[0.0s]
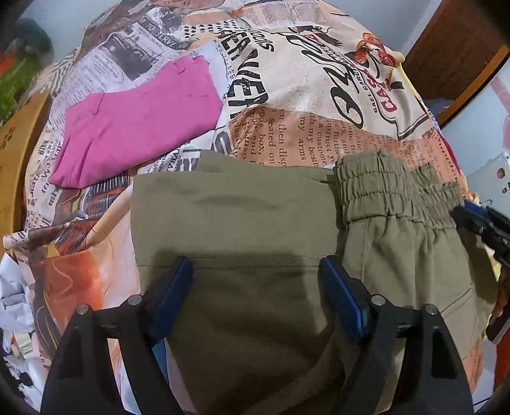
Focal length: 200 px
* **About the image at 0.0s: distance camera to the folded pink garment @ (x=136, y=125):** 0.20 m
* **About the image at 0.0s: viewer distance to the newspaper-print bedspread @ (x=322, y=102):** 0.20 m
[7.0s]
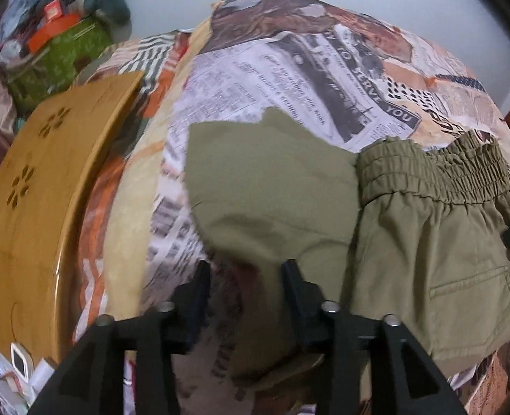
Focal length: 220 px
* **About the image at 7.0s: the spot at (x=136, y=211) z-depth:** 0.14 m
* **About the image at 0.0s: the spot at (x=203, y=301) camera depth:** 0.10 m
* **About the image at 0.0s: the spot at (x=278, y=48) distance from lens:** 0.21 m
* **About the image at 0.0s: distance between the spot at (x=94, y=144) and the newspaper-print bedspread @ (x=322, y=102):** 0.28 m
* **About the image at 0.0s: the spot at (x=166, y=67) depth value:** 0.24 m
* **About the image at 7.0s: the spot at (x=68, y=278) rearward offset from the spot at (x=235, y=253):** 0.04 m
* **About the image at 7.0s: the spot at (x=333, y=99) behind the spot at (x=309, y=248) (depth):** 0.09 m
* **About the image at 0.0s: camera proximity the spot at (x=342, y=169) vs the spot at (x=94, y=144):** the spot at (x=342, y=169)
